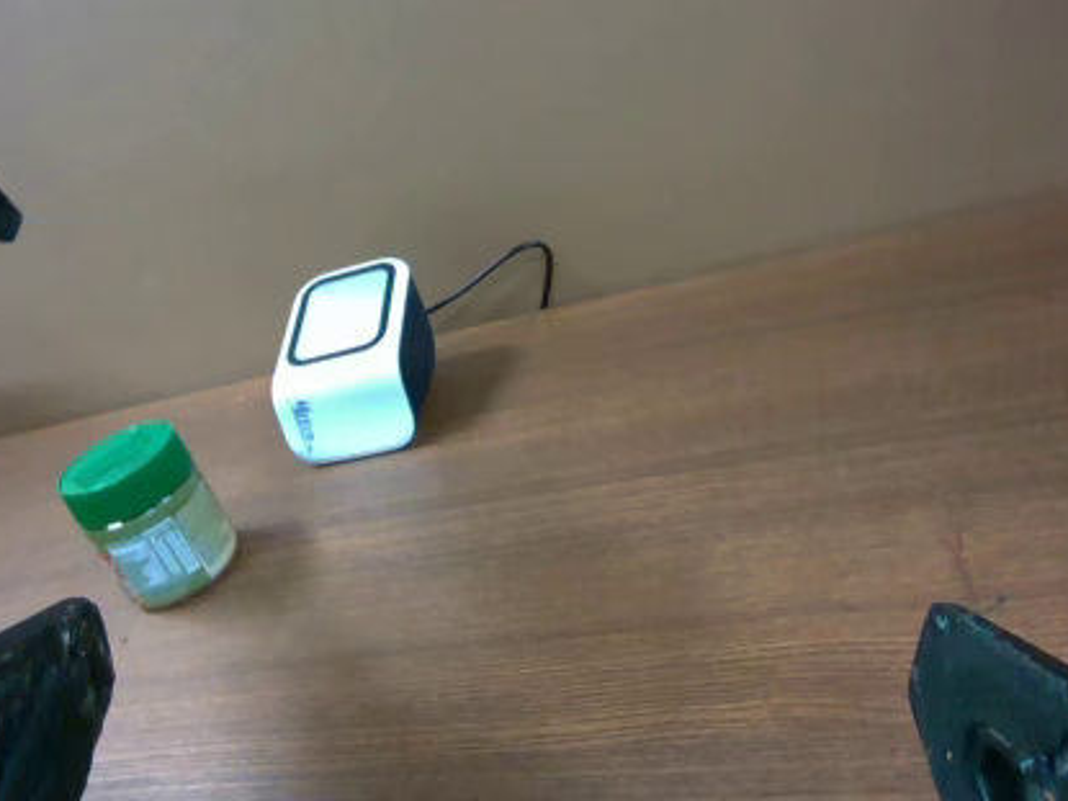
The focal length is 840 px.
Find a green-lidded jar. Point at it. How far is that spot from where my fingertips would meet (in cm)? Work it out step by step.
Where the fingertips would meet: pixel (510, 641), depth ~ 9.5 cm
Green-lidded jar: pixel (140, 500), depth ~ 42.8 cm
Ahead = object depth - fingertip depth = 42.8 - 9.5 = 33.3 cm
Right of the fingertips ~ -19.1 cm
Down from the fingertips ~ 5.1 cm
Distance = sqrt(ahead**2 + right**2 + down**2) = sqrt(33.3**2 + (-19.1)**2 + 5.1**2) = 38.7 cm
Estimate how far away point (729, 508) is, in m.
0.383
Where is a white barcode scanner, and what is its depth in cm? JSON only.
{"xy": [356, 351], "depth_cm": 52.1}
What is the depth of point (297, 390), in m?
0.519
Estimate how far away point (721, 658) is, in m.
0.312
